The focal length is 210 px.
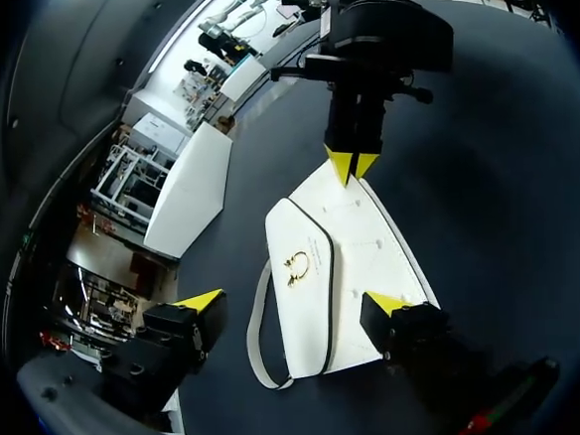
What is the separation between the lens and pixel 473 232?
0.439ft

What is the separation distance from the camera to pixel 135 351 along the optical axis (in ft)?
0.157

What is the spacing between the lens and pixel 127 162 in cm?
313.1

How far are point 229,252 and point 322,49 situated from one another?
381 millimetres

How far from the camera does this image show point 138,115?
13.468ft

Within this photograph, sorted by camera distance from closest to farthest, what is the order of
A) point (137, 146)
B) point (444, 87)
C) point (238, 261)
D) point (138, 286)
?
point (444, 87) → point (238, 261) → point (138, 286) → point (137, 146)

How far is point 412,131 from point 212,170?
0.533 metres

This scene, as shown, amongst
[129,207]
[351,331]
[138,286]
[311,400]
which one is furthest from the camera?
[138,286]

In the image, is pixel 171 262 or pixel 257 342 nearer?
pixel 257 342

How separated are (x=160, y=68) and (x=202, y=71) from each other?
4.525 feet

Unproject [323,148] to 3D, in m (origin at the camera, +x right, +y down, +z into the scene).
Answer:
(0.056, -0.117, 0.339)

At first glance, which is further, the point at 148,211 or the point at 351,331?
the point at 148,211

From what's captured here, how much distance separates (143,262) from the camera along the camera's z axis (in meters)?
3.549

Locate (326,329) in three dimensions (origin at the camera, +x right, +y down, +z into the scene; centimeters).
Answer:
(2.7, 8.3, 14.0)

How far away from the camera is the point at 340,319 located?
0.140 meters

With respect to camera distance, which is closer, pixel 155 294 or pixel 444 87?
pixel 444 87

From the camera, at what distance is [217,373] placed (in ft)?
0.923

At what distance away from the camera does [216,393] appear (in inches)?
10.30

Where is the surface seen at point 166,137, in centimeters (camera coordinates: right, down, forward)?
(-291.4, -189.7, 408.6)

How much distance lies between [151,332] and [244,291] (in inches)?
10.71

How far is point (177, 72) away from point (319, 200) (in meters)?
6.199

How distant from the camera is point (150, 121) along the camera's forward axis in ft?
12.916

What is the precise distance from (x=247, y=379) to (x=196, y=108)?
615.2cm
